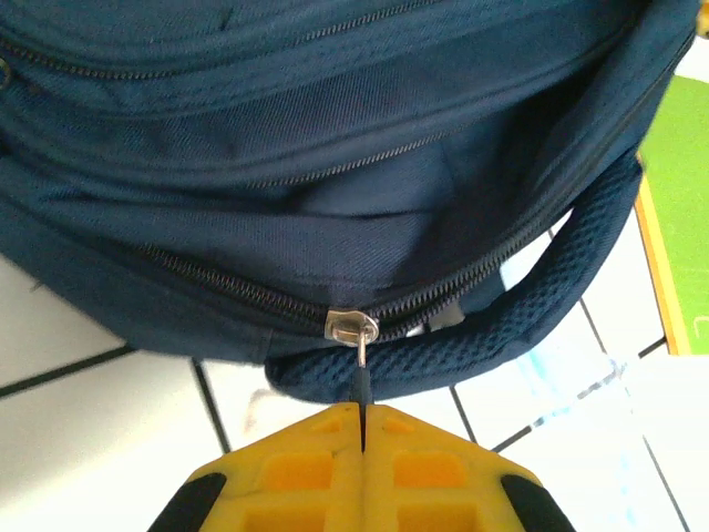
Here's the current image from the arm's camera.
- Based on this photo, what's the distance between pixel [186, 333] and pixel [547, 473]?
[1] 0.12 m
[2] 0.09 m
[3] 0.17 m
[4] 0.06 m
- [3]
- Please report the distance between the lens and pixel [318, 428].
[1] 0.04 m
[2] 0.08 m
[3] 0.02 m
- [2]
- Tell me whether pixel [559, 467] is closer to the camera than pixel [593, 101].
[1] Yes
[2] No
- [2]
